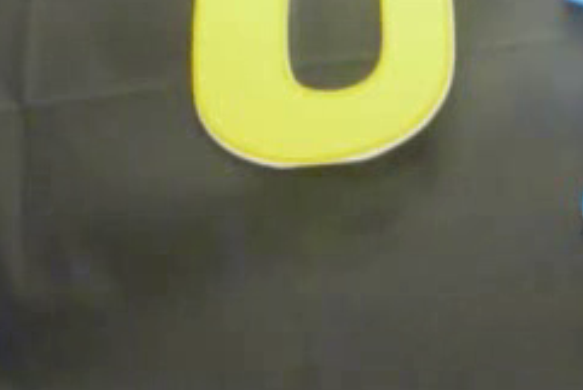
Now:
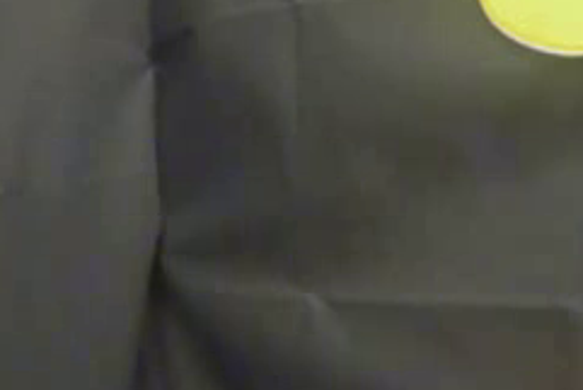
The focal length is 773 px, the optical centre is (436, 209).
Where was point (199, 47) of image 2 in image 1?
out of view
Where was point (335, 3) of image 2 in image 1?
[52, 101]
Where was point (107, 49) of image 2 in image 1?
out of view
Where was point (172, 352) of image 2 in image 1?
out of view
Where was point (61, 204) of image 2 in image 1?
out of view
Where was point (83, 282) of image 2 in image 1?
out of view
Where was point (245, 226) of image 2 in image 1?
out of view
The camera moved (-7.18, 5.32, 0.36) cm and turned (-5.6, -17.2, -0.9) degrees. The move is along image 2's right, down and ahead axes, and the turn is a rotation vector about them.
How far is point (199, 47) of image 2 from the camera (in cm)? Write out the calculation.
In image 1: out of view, so can't triangulate
Depth by eye: about 112.5 cm
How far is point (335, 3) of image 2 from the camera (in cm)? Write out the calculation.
In image 1: (52, 101)
Lens distortion: too large to triangulate
Depth by eye: about 100.9 cm
